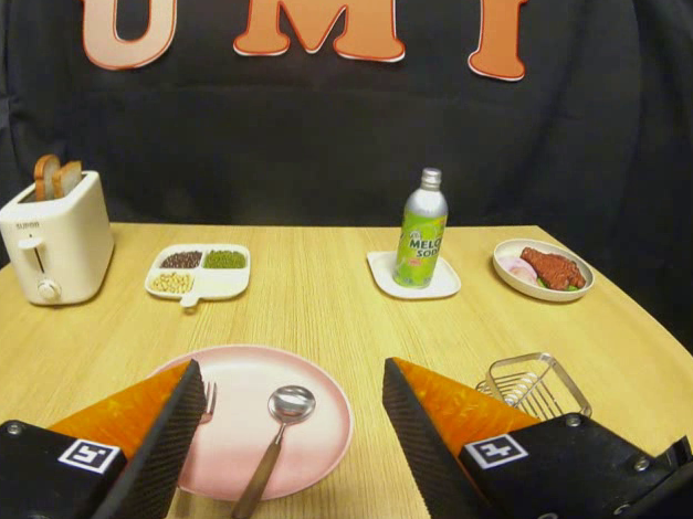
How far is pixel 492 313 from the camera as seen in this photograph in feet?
1.60

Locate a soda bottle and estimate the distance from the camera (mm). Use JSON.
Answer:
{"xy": [422, 232], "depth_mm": 476}

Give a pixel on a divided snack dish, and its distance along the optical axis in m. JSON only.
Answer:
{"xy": [198, 272], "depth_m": 0.493}

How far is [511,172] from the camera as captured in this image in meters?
0.79

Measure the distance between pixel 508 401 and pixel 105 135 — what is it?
0.92 meters

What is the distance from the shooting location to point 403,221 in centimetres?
49.4

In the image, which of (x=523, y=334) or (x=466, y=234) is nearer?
(x=523, y=334)

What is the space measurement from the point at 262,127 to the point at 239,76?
13.2 cm

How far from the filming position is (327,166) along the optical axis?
73.6cm

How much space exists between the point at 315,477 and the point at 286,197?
647mm

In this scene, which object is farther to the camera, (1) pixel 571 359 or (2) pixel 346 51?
(2) pixel 346 51

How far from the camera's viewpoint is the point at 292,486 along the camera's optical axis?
0.759 feet

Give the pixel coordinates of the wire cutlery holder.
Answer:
[534, 383]

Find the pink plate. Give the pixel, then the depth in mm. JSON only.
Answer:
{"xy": [301, 455], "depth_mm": 263}

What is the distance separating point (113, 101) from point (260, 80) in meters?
0.34

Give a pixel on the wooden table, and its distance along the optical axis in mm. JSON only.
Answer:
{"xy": [329, 317], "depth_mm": 459}

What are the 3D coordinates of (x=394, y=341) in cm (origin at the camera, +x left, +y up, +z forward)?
(-5.9, -11.4, 42.4)

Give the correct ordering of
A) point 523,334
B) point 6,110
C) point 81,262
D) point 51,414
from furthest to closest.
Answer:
point 6,110
point 523,334
point 81,262
point 51,414

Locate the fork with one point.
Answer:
[210,402]

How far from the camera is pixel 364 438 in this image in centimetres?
29.2

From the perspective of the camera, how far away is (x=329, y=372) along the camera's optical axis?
36.8 cm

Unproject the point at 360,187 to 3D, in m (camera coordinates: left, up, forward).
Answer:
(-0.033, 0.178, 0.770)

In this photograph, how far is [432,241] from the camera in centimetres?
48.3
